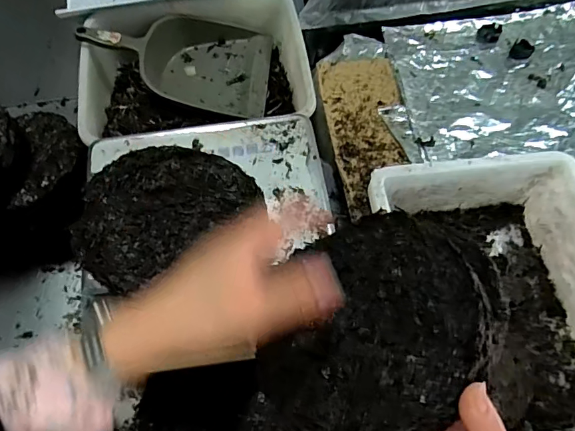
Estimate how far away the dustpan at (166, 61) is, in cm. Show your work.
Edge pixels: (75, 35), (268, 79)
Physical span ~ 37.1 cm
Span in pixels = sqrt((268 - 75)**2 + (79 - 35)**2) = 198 px
Focal length ~ 440 px
Distance = focal length * physical span / span in pixels = 440 * 37.1 / 198 = 82.4 cm
